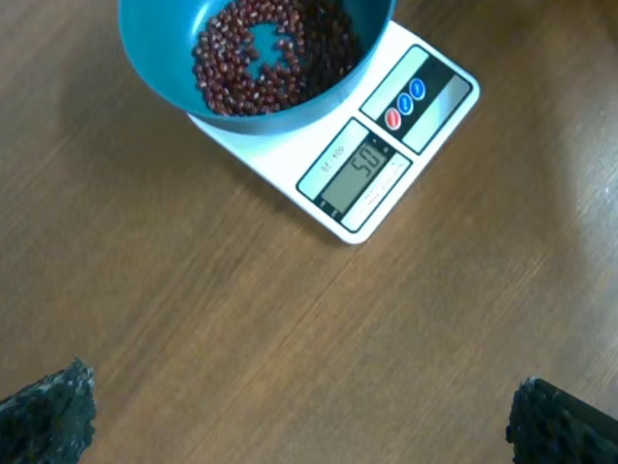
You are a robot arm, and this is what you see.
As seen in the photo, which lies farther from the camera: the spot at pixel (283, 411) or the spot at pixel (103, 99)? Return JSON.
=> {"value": "spot at pixel (103, 99)"}
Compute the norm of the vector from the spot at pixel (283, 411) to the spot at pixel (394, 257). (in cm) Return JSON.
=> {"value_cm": 13.3}
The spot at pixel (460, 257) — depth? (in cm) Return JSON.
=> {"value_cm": 31.9}
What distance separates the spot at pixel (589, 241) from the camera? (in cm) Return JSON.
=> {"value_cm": 31.0}
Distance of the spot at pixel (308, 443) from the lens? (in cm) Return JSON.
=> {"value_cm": 30.3}
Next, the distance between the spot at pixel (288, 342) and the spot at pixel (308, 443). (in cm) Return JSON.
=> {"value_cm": 6.9}
